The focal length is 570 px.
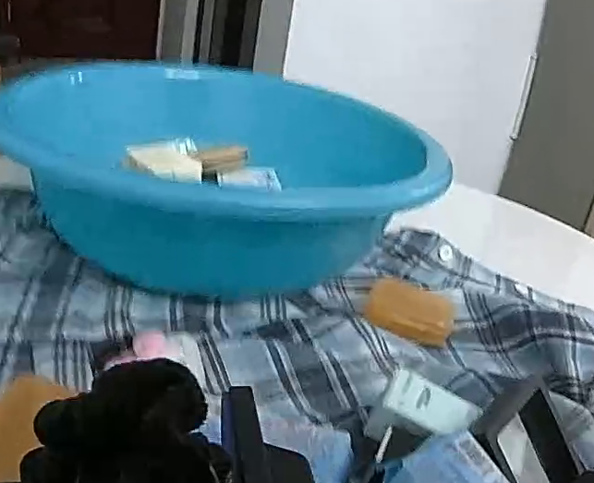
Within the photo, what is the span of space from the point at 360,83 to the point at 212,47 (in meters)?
1.40

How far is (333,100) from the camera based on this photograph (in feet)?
1.75

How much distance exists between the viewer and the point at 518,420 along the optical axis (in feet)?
0.87

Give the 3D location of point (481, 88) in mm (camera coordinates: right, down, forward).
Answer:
(668, -535, 1891)

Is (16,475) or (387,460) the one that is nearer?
(16,475)

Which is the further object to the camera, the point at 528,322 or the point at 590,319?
the point at 590,319

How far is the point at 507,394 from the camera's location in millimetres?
264

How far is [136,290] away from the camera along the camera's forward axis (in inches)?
14.01

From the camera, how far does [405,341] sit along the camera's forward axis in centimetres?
36.1

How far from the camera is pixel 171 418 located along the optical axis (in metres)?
0.10

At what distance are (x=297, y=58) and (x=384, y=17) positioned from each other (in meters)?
0.31

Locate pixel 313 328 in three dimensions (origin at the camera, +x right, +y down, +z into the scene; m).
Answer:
(0.010, 0.051, 0.332)

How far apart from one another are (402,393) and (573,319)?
0.579ft

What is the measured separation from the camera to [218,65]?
2719 millimetres

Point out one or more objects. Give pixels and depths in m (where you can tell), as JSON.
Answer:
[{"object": "black fuzzy scrunchie", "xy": [137, 444], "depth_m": 0.092}, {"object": "blue basin", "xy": [212, 178]}]

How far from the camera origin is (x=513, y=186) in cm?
205.2

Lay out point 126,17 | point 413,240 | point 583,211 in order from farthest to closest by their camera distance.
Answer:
point 126,17 > point 583,211 > point 413,240

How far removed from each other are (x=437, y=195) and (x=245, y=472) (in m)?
0.28
